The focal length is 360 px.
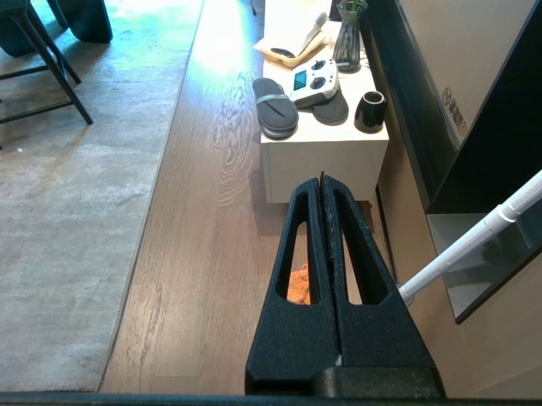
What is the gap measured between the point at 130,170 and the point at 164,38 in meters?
1.09

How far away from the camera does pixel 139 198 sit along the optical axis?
1.48 metres

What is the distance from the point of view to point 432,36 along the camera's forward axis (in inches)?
34.31

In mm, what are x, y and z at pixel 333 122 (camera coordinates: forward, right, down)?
(1106, 187, -249)

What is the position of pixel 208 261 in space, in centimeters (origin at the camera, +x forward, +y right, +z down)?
(129.6, -22.9, 20.6)

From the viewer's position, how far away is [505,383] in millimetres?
634

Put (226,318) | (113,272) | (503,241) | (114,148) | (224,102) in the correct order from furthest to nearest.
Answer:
(224,102)
(114,148)
(113,272)
(226,318)
(503,241)

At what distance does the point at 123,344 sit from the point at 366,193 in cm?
93.6

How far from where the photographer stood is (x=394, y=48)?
45.77 inches

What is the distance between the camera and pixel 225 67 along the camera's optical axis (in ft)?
6.64

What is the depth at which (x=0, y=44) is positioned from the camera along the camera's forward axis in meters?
2.04

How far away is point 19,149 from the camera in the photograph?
1.67 metres

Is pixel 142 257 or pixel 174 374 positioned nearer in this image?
pixel 174 374

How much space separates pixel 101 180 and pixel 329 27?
1135 millimetres

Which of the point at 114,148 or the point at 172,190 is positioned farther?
the point at 114,148

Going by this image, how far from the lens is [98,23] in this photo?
2.10 metres

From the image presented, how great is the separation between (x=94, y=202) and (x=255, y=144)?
708 mm

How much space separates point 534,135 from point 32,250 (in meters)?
1.59

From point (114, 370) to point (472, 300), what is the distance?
101.1 cm

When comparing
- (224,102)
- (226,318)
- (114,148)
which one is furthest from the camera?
(224,102)

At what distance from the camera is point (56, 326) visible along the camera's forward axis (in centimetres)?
117.4

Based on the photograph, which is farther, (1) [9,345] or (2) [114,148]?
(2) [114,148]

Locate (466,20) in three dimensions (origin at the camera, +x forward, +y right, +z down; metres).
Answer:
(0.722, 0.403, -0.380)
